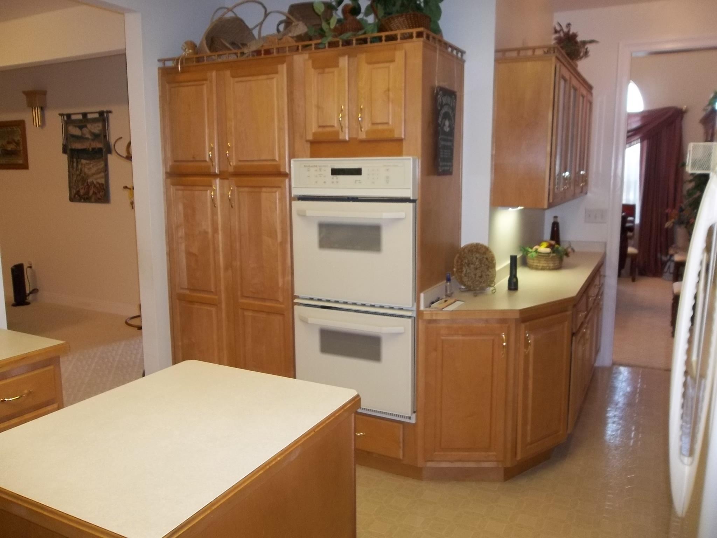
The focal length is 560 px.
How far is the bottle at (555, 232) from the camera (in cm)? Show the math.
Opposite edges: (554, 215), (556, 244)
True span ≈ 21.8 cm
Apparent span = √((556 − 554)² + (244 − 215)²) = 29 px
Distance = focal length × true span / apparent span = 560 × 21.8 / 29 = 421.0 cm
